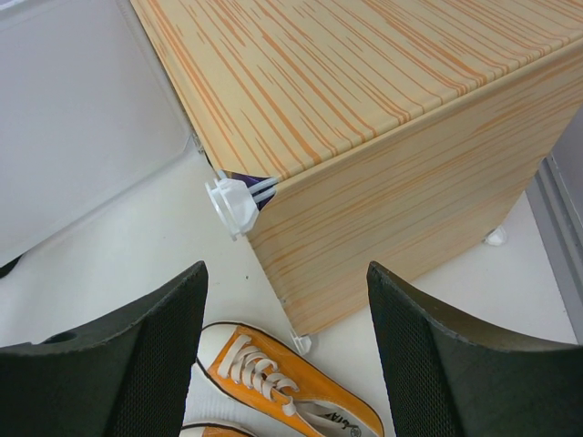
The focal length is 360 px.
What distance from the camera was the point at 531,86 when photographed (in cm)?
24.2

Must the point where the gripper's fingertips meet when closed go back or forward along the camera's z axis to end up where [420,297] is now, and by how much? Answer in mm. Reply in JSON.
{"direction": "back", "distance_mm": 44}

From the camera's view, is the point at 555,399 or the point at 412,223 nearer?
the point at 555,399

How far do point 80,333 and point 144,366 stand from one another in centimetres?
1.6

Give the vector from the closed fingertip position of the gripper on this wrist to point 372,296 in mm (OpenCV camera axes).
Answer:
(34, 9, -10)

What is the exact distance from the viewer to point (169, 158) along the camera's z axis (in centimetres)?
63.4

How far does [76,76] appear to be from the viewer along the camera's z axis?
0.457m

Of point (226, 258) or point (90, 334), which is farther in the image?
point (226, 258)

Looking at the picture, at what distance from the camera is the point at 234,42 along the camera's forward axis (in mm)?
279

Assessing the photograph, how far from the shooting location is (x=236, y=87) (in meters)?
0.248

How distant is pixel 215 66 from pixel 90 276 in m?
0.435

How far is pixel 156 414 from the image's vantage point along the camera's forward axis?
0.091m

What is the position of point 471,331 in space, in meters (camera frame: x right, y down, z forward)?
(0.040, 0.024, 0.077)

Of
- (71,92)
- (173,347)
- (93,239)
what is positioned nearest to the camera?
(173,347)

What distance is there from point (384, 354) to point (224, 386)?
34.2 centimetres

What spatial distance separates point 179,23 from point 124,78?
235 mm

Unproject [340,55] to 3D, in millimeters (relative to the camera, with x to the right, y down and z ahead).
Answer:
(36, -117, 252)

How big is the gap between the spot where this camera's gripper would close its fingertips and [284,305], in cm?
19.4

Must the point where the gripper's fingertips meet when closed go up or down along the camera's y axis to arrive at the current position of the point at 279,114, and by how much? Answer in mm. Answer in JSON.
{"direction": "up", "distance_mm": 88}

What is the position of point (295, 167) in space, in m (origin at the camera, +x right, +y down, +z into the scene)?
(0.003, -0.030, 0.202)

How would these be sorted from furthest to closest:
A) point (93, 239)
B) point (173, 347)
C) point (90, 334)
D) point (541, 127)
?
1. point (93, 239)
2. point (541, 127)
3. point (173, 347)
4. point (90, 334)

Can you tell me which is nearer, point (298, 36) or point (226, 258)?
point (298, 36)

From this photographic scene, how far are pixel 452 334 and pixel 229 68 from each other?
0.800ft

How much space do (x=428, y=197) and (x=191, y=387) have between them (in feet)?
1.196

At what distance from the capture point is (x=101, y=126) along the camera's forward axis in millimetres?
520

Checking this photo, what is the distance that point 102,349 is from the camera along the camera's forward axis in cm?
6.7

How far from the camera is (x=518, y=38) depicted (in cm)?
23.5
